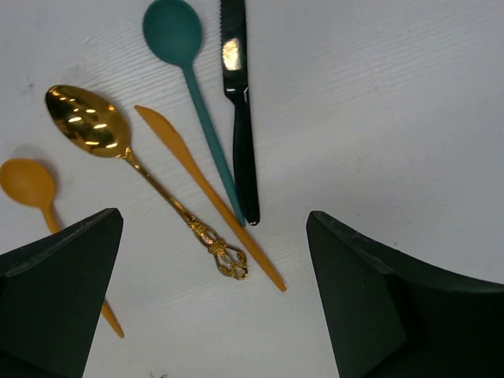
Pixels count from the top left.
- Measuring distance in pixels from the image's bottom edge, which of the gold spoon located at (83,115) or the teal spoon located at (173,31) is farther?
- the teal spoon
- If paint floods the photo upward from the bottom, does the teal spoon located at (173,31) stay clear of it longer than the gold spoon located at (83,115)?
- yes
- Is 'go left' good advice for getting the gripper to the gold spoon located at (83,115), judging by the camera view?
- yes
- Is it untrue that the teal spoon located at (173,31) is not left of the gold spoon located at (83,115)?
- no
